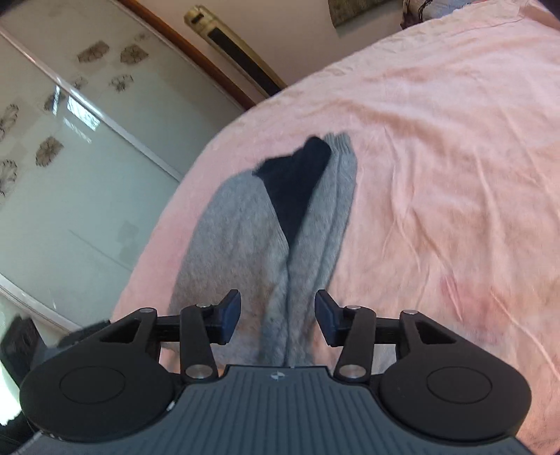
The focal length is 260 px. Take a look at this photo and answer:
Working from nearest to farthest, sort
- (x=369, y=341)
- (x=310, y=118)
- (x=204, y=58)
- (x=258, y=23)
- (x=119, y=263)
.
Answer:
(x=369, y=341), (x=310, y=118), (x=119, y=263), (x=258, y=23), (x=204, y=58)

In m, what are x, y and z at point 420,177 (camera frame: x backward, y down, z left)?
(-0.191, -0.047, -0.122)

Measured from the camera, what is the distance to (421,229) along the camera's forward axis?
0.167 meters

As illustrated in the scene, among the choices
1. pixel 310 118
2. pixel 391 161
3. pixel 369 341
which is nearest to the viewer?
pixel 369 341

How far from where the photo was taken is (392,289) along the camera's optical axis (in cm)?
16.1

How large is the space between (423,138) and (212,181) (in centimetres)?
45.9

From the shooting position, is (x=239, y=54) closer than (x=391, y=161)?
No

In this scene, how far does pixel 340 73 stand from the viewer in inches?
17.87

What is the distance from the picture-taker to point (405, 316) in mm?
83

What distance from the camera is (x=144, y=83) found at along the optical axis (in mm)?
1030

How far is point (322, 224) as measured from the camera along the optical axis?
8.86 inches

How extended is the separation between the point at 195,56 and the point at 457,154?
1613mm

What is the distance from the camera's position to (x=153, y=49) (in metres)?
1.090

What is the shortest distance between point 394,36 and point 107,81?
3.904 ft

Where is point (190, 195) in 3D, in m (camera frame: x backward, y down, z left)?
(-0.625, -0.096, 0.211)

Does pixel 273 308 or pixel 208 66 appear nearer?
pixel 273 308

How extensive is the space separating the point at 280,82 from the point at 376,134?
1.135 m

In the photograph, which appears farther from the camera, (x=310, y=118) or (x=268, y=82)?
(x=268, y=82)

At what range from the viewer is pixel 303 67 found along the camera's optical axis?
1.210m

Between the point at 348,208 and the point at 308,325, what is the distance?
0.110 metres

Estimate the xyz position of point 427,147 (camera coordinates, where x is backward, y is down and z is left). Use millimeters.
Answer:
(-201, -80, -140)

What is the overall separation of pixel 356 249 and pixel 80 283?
905 mm

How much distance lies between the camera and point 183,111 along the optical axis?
1193 mm
